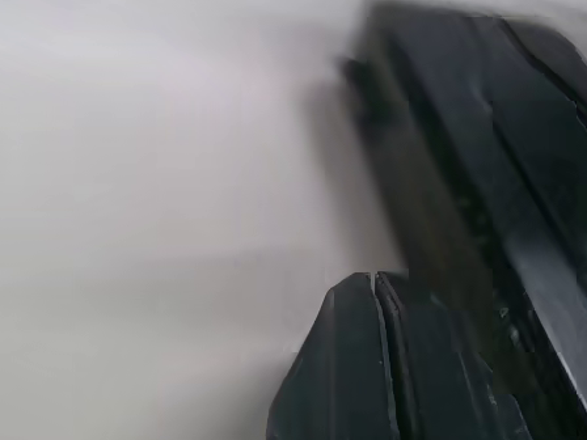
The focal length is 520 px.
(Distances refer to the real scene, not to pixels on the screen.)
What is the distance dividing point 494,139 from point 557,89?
0.043 m

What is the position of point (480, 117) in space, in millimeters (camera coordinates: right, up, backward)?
(48, 27, -133)

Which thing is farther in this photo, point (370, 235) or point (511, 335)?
point (370, 235)

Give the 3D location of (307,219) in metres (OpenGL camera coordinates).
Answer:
(0.003, 0.000, -0.126)

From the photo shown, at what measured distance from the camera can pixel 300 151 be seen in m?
0.142

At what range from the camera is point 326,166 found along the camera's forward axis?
13.9cm

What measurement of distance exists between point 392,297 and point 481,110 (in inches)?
3.20

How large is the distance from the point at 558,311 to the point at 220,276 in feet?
0.223

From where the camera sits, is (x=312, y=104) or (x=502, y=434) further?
(x=312, y=104)

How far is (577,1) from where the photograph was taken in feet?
0.939

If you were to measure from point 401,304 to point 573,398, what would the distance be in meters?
0.035

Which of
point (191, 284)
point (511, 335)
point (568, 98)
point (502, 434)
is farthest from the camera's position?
point (568, 98)

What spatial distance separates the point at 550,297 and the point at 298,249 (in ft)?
0.180

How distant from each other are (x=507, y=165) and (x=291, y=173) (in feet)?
0.175

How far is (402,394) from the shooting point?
59mm

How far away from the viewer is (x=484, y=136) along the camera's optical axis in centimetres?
12.7

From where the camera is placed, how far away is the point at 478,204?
0.109m

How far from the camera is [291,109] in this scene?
0.501 ft

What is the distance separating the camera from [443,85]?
0.141 m

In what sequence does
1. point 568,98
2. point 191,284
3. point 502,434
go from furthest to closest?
point 568,98, point 191,284, point 502,434

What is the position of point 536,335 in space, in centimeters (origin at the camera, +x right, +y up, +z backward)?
(4.2, -2.0, -8.6)

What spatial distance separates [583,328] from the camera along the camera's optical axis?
8.9 centimetres

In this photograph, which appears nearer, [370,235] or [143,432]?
[143,432]
